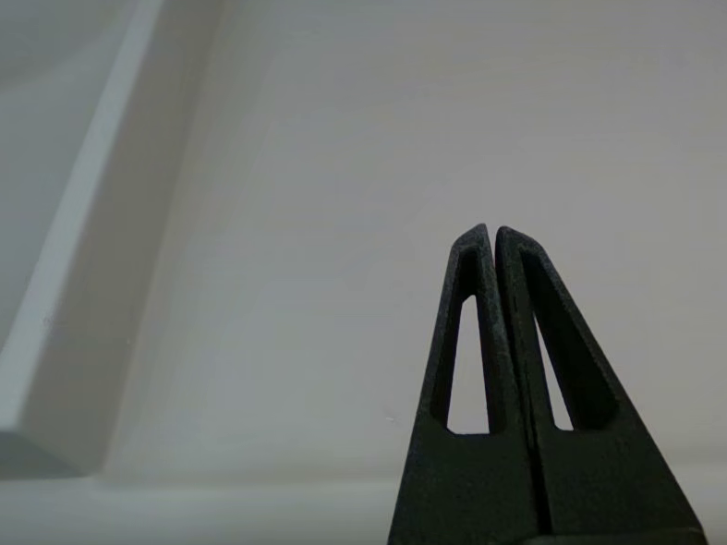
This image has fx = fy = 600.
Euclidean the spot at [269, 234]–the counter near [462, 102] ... 14 cm.
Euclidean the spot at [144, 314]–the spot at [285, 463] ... 11 cm.
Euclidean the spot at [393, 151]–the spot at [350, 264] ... 8 cm.
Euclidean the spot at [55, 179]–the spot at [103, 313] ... 18 cm.
